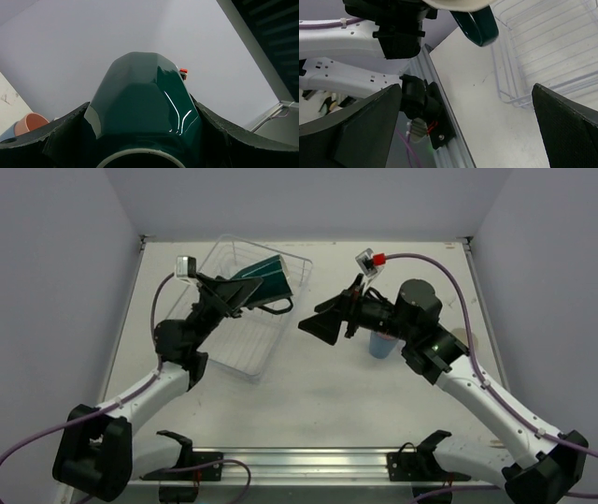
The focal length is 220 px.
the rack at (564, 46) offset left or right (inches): right by 8.7
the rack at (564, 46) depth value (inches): 19.6
